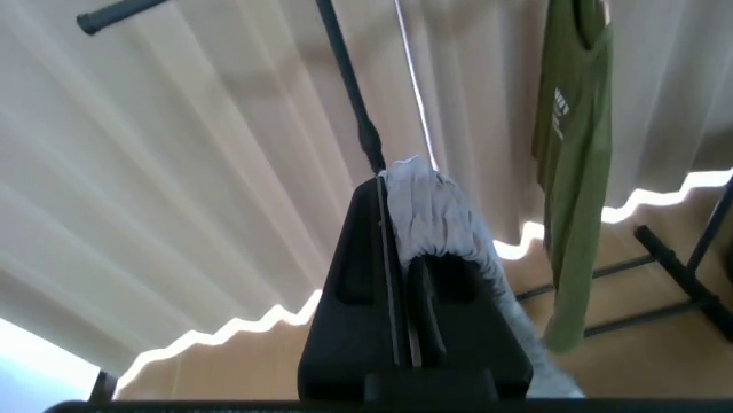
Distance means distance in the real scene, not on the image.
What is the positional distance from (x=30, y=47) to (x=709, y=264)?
5.376 feet

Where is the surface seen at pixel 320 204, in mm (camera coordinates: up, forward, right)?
(0, 941, -111)

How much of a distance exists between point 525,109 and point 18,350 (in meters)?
1.59

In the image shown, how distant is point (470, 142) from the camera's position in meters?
0.88

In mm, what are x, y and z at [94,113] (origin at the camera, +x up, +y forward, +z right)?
(171, 692, -504)

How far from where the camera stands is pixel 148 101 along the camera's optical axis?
0.69 meters

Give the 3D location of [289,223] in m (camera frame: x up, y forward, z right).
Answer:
(-0.048, 0.962, -0.193)

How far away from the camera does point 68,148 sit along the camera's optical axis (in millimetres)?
732

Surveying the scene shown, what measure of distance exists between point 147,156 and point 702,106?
130.5 centimetres

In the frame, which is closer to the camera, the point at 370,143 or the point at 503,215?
the point at 370,143

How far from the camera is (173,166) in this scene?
0.80 metres

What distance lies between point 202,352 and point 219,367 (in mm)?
106

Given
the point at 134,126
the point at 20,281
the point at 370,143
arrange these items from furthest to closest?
the point at 20,281
the point at 134,126
the point at 370,143

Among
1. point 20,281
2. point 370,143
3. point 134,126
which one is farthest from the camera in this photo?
point 20,281

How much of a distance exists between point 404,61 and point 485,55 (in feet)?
0.55

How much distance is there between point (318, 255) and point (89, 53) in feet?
2.25

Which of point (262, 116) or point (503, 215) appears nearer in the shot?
point (262, 116)

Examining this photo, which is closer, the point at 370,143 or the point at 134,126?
the point at 370,143

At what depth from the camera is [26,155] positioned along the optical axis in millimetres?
732

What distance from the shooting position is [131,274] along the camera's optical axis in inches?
39.66

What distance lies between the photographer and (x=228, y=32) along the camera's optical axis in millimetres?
637

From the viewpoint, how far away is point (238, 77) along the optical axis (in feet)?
2.27

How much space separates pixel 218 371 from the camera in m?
1.27
